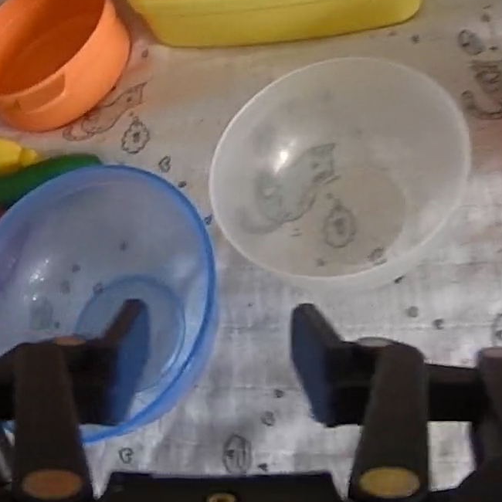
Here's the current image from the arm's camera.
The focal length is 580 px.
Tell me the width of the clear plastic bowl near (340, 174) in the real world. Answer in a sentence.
The clear plastic bowl near (340, 174) is approximately 91 millimeters in width.
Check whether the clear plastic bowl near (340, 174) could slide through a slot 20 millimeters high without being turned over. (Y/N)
N
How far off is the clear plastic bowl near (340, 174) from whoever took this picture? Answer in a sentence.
Measured from the camera, the clear plastic bowl near (340, 174) is 232 millimeters away.
